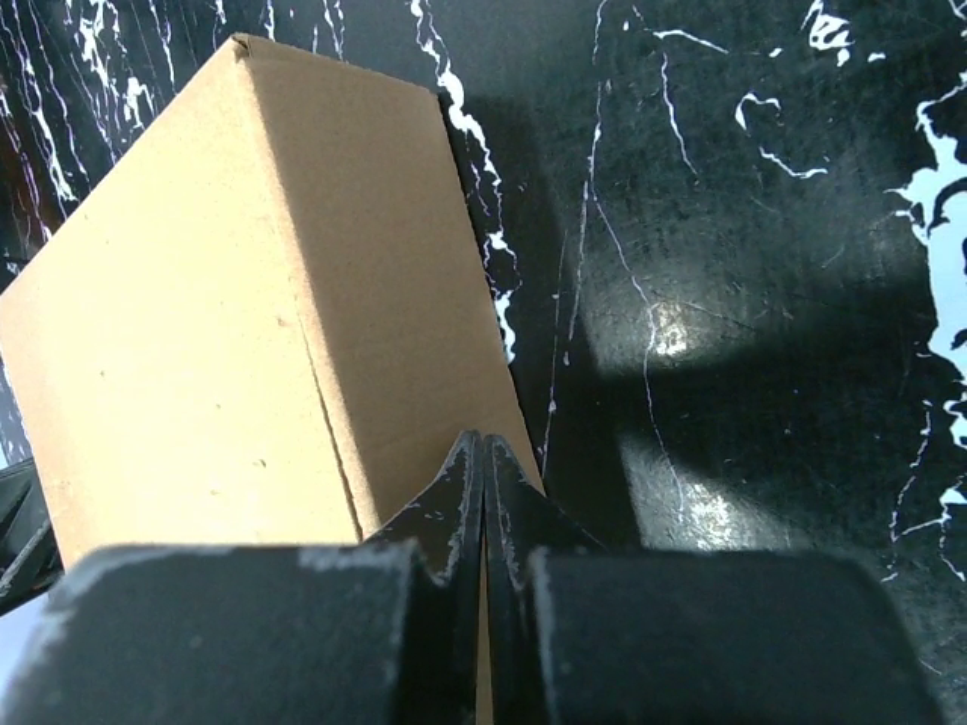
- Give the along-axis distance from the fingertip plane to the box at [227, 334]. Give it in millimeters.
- 22 millimeters
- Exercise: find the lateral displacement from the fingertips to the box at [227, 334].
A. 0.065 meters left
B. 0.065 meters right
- A
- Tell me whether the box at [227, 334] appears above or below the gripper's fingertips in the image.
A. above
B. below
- A
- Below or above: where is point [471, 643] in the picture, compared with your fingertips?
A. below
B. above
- A
